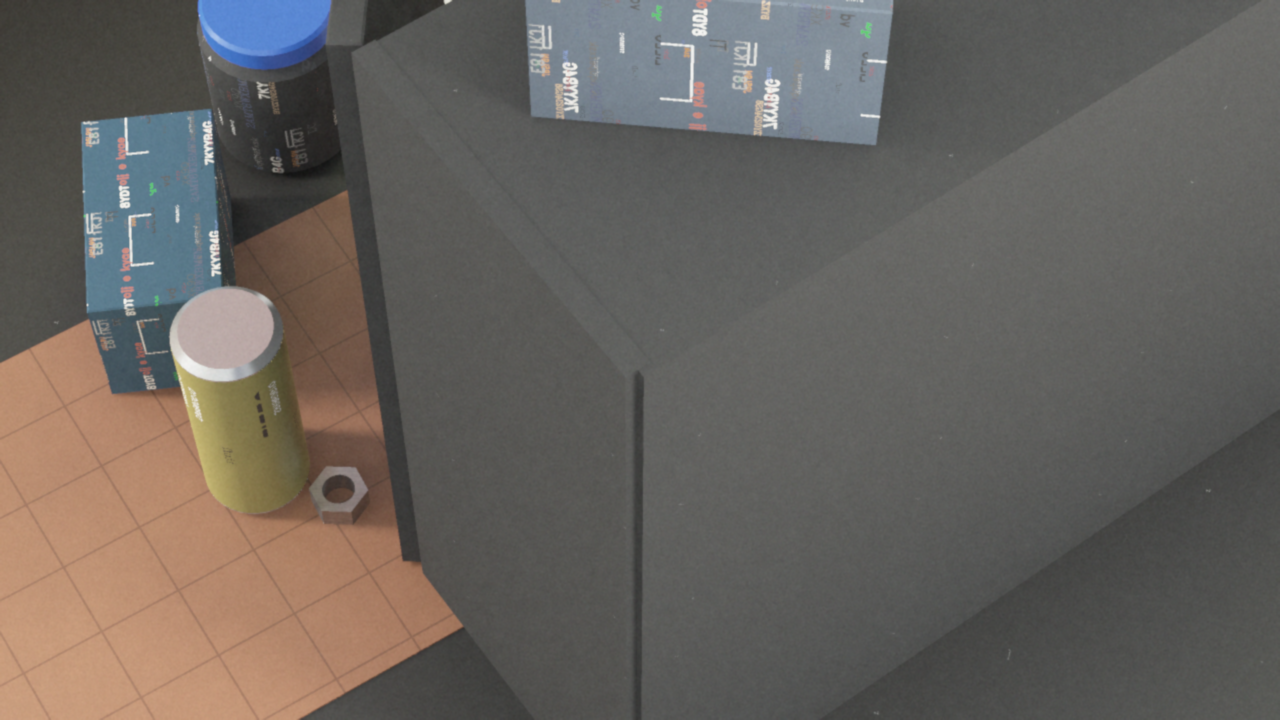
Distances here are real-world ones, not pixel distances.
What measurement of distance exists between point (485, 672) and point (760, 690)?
0.527 ft

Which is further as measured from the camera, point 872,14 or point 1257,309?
point 1257,309

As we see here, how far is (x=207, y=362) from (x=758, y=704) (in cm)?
29.9

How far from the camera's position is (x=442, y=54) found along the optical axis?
1015 millimetres

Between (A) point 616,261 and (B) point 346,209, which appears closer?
(A) point 616,261

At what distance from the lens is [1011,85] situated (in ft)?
3.308

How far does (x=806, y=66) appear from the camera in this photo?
958mm

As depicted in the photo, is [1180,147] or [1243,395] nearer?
[1180,147]

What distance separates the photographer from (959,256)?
1.029 meters

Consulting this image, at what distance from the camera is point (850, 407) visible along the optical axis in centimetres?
106.9

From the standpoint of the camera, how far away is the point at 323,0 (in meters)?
1.424

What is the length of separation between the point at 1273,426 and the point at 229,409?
1.750ft

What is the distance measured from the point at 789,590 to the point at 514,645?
0.542 ft

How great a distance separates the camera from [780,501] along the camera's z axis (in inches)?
43.07

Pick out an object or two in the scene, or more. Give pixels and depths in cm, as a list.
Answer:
- can [241, 398]: 128.3 cm

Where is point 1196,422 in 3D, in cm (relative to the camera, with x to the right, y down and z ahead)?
(27.4, 3.1, 134.7)

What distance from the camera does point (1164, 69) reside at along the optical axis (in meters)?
1.021

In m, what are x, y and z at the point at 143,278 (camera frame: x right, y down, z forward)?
(-0.247, -0.041, 1.361)
